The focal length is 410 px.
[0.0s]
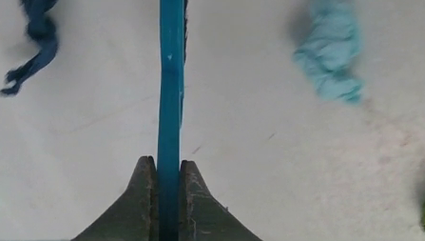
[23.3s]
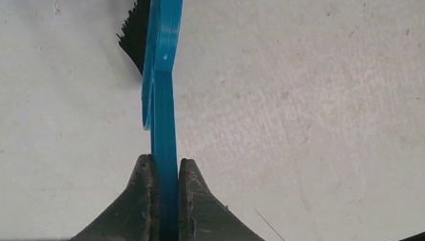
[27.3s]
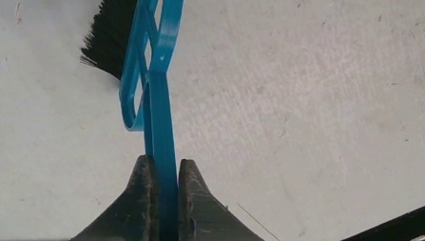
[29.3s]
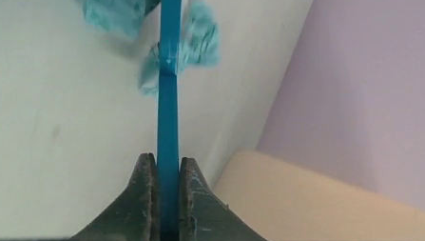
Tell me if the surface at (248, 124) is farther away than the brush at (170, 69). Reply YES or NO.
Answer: YES
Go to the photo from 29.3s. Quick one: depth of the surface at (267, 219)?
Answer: roughly 21.0 inches
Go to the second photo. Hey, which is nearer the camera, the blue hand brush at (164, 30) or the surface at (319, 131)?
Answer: the blue hand brush at (164, 30)
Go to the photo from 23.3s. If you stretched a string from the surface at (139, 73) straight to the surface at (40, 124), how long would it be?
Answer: roughly 2.8 inches
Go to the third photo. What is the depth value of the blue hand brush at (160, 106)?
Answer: roughly 5.5 inches
